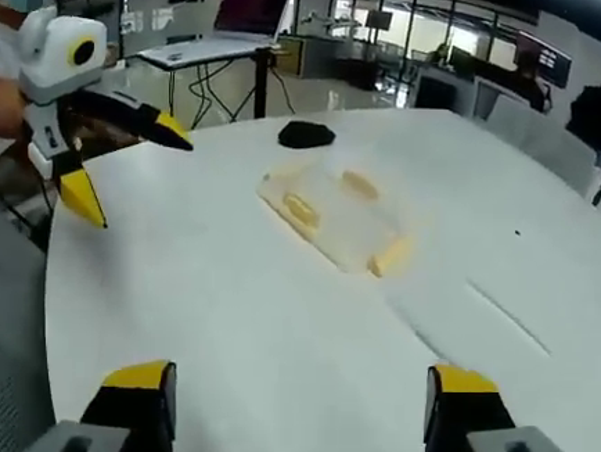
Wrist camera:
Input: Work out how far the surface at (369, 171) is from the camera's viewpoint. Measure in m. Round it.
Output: 0.45 m
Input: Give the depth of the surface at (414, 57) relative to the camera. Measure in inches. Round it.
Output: 152 in
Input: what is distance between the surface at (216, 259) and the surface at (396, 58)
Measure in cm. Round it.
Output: 480 cm
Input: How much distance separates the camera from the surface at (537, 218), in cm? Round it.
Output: 41 cm
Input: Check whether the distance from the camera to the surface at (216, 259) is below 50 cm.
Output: yep
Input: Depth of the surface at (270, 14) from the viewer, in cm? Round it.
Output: 52 cm
